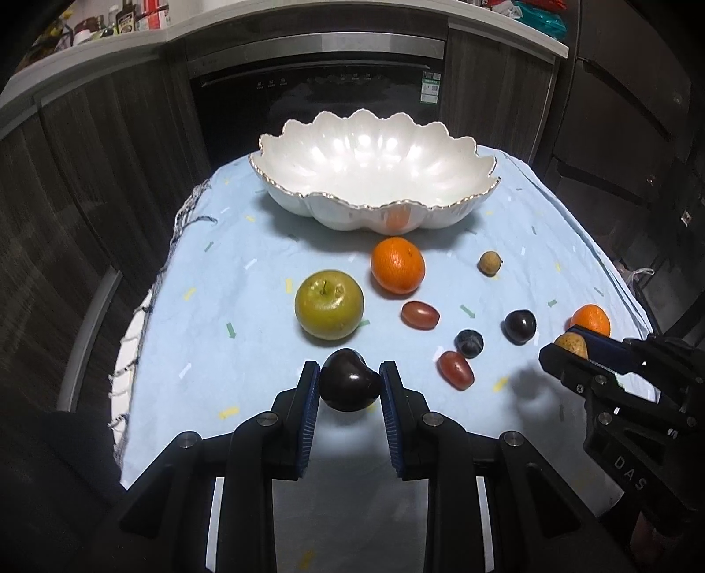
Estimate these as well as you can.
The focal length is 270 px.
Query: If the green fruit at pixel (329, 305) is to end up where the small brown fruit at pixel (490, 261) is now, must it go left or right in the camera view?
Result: right
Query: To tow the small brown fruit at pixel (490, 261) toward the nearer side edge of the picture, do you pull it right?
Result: yes
